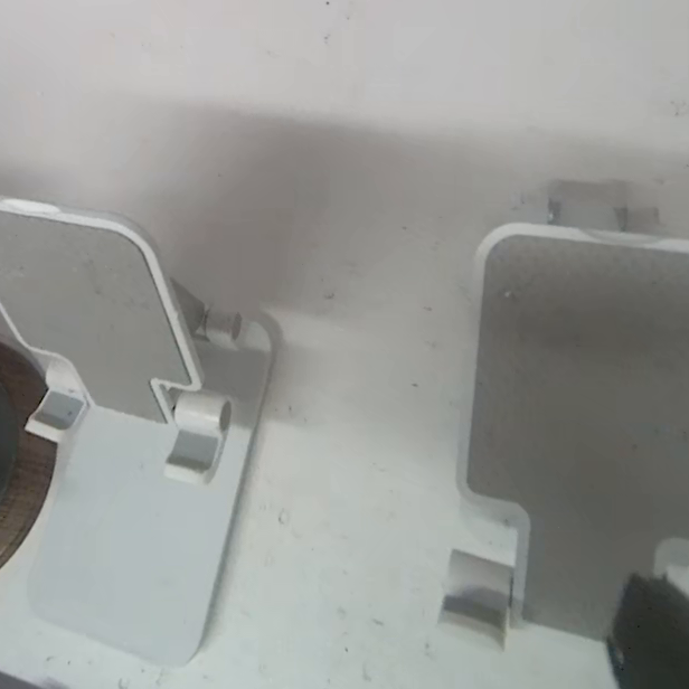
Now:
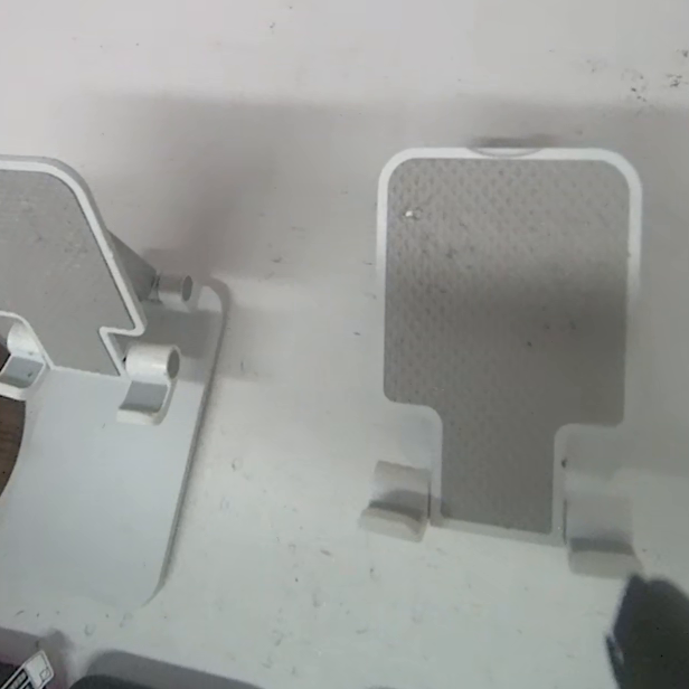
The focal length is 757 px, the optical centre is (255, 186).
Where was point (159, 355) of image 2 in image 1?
[211, 406]
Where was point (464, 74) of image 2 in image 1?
[536, 107]
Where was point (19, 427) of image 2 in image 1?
[52, 461]
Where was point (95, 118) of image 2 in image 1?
[135, 124]
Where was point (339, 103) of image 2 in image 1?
[399, 129]
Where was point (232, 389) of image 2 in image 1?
[278, 433]
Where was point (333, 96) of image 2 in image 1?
[393, 121]
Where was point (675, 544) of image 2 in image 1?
out of view
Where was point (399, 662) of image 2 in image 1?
out of view
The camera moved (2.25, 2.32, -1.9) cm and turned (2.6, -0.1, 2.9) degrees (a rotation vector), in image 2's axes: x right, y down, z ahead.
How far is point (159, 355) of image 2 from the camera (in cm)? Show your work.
Same point in image 1: (211, 406)
Lens distortion: small, but non-square pixels can throw off triangulation
Depth by eye ≈ 25.4 cm
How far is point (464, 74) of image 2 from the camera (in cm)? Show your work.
Same point in image 1: (536, 107)
Lens distortion: small
Without the rotation = (536, 107) rotated by (-2.6, 0.1, -2.9) degrees = (533, 127)
Parallax in x = 533 - 464 = 69 px
Pixels from centre = 533 - 255 = 278 px
Depth = (focal length · move right - pixels from centre · move ahead) / parallax = (757 · 2.25 - 278 · (-1.9)) / 69 = (1703.25 - (-528.2)) / 69 = 2231.45 / 69 = 32.3 cm
